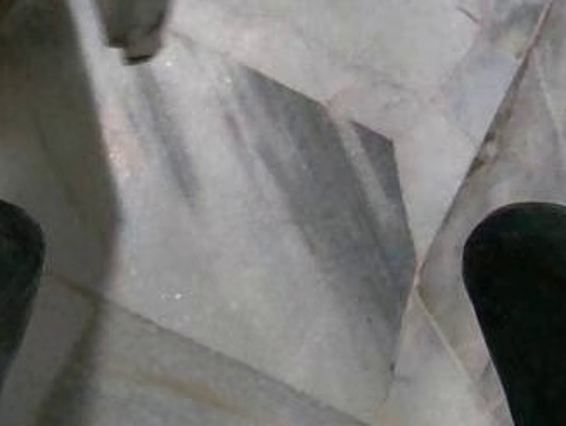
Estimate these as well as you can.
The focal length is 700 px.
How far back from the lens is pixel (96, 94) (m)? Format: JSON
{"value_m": 0.759}

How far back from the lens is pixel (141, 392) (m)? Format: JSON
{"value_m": 0.698}

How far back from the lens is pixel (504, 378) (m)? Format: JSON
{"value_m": 0.101}

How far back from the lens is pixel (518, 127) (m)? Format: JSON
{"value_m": 0.930}

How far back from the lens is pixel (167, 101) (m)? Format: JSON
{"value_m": 0.785}

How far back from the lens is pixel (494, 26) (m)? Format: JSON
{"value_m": 0.958}

